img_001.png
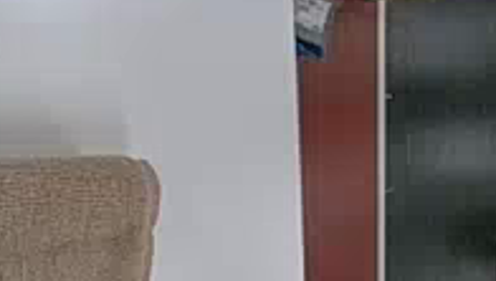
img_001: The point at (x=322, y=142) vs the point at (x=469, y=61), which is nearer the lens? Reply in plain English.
Should be the point at (x=322, y=142).
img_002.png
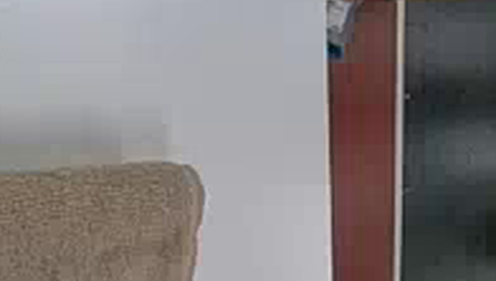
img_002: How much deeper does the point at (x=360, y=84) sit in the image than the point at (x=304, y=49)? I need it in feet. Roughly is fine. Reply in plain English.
Around 7 feet, I think.
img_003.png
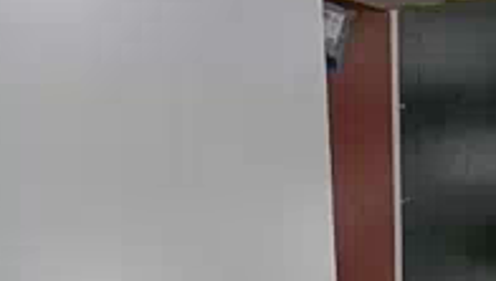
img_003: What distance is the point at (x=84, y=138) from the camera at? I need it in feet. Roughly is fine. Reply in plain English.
Somewhere near 1 foot.
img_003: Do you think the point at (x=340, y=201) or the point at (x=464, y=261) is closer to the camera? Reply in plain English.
The point at (x=340, y=201), it seems.
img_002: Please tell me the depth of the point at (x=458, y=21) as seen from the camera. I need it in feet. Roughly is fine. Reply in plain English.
About 13 feet.
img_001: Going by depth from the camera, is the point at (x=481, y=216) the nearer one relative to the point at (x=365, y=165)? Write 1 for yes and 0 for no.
0
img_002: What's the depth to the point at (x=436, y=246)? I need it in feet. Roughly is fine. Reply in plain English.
12 feet from the camera.
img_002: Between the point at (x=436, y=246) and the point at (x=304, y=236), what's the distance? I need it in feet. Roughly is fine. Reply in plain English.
My estimate is 11 feet.
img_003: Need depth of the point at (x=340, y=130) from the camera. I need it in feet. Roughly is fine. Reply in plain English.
8 feet from the camera.
